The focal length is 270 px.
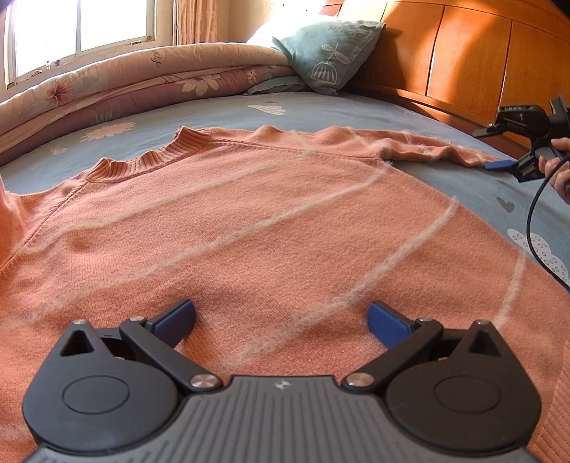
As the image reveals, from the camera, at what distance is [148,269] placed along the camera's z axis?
0.16 m

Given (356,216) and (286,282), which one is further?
(356,216)

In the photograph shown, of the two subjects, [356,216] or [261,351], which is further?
[356,216]

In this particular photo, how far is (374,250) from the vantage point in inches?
7.29

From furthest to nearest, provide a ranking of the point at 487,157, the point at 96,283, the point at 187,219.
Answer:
the point at 487,157 > the point at 187,219 > the point at 96,283

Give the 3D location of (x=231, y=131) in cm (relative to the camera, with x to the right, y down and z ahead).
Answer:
(-7.6, -16.4, 37.7)

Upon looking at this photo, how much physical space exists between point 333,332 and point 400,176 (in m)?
0.22

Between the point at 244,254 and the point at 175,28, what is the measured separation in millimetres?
2362

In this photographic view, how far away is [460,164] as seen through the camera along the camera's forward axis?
37.3cm

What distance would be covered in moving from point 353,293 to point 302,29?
110.4cm

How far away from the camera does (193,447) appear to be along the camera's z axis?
3.6 centimetres

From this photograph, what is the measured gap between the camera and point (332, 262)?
0.18 meters

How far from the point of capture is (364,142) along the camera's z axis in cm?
39.0

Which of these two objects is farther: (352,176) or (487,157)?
(487,157)

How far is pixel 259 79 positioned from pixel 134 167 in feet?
2.46

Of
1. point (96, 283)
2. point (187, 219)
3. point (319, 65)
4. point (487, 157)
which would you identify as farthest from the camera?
point (319, 65)

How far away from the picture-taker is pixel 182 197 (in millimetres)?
240

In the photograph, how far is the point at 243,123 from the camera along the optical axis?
0.46 metres

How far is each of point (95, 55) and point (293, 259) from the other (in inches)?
97.85

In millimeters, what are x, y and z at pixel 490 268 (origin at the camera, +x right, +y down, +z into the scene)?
(175, 24, 171)

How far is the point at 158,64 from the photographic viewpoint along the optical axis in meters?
0.62

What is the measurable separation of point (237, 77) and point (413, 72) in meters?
0.62

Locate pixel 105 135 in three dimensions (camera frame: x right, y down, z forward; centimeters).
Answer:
(-39.9, -23.6, 46.8)
